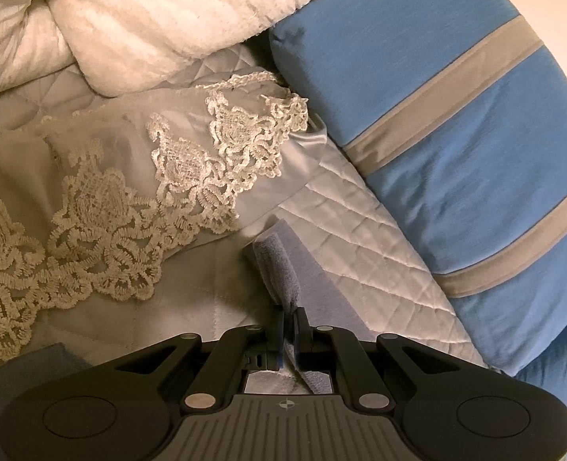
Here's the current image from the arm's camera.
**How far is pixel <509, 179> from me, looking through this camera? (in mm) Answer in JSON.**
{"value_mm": 251}

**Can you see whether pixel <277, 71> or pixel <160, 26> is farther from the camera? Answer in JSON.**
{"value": "pixel <277, 71>"}

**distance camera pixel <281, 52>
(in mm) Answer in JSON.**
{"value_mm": 297}

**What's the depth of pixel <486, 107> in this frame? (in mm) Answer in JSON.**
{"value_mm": 238}

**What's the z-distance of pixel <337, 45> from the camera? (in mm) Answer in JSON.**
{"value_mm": 262}

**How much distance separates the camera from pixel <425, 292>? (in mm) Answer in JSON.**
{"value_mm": 317}

